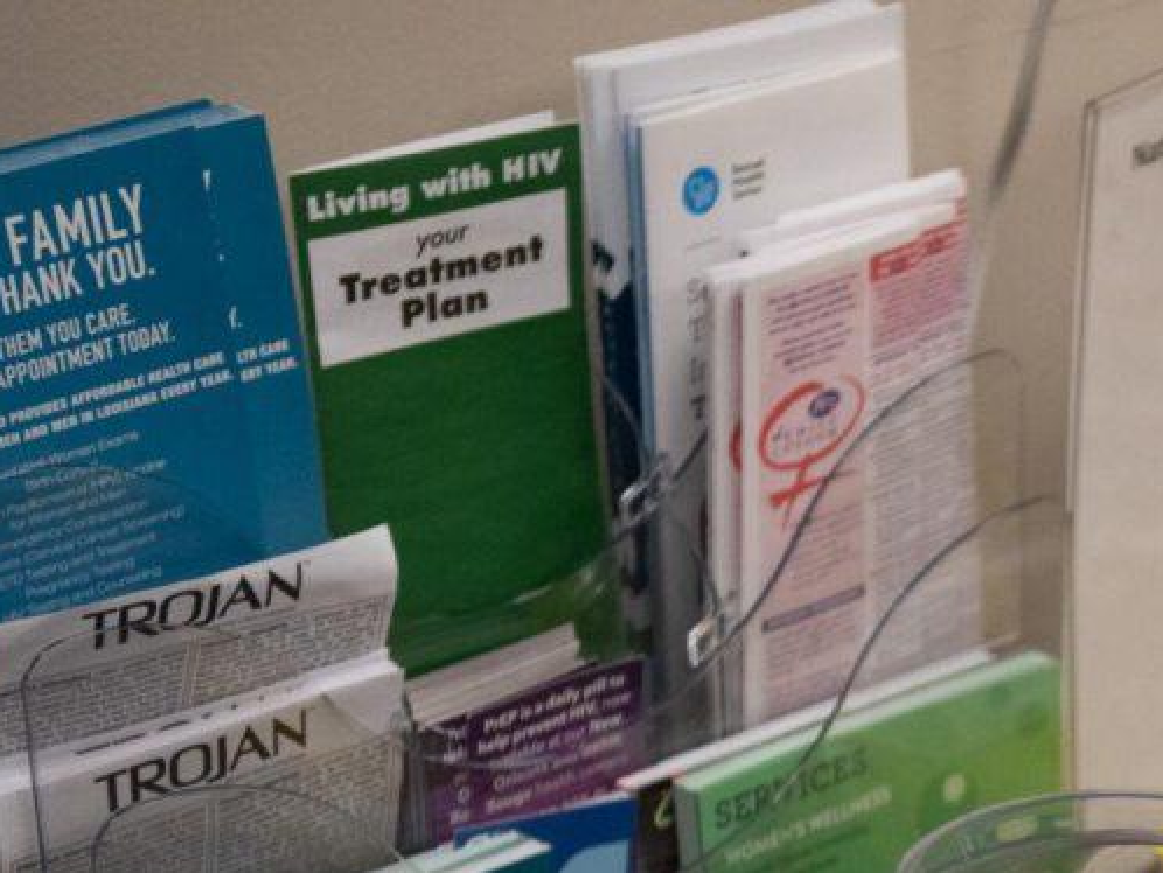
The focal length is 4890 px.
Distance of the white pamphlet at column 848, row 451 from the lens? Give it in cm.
Roughly 136.5 centimeters.
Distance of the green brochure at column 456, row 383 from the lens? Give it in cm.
Roughly 130.5 centimeters.
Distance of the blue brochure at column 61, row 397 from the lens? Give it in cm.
Roughly 121.3 centimeters.
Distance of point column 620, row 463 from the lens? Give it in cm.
Roughly 134.8 centimeters.
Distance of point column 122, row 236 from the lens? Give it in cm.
Roughly 121.2 centimeters.
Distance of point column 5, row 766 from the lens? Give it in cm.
Roughly 121.8 centimeters.
